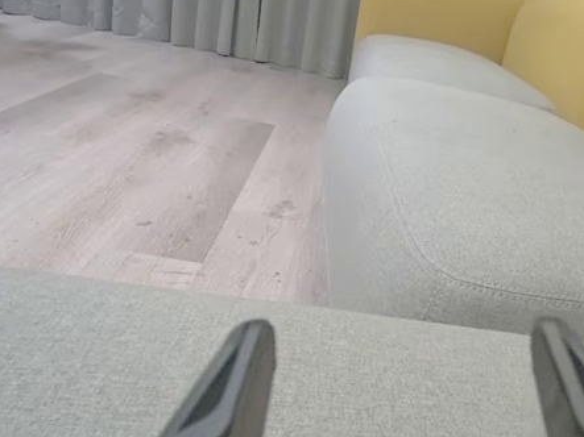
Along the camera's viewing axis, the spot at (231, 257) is 1.31 metres out.
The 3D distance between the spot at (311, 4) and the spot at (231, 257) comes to 2.51 metres.
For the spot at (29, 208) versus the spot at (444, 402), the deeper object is the spot at (29, 208).
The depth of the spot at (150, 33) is 3.62 metres.
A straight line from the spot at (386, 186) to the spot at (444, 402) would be 0.52 metres long.
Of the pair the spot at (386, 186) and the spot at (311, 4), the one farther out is the spot at (311, 4).
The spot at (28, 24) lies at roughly 3.37 metres from the camera.
